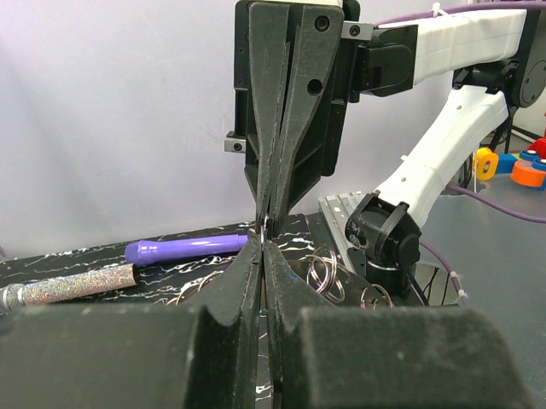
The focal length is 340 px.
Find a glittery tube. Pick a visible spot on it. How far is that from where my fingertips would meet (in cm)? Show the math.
Where the fingertips would meet: pixel (262, 248), depth ≈ 14.9 cm
Glittery tube: pixel (60, 289), depth ≈ 56.5 cm
Forward = object depth - fingertip depth = 56.5 - 14.9 = 41.6 cm
Right of the fingertips ≈ -35.1 cm
Down from the fingertips ≈ 12.2 cm
Straight-line distance = sqrt(forward^2 + right^2 + down^2) = sqrt(41.6^2 + (-35.1)^2 + 12.2^2) = 55.8 cm
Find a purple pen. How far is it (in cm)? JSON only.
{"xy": [142, 253], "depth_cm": 61.3}
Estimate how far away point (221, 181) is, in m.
0.695
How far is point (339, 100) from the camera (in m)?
0.205
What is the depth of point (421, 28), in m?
0.300
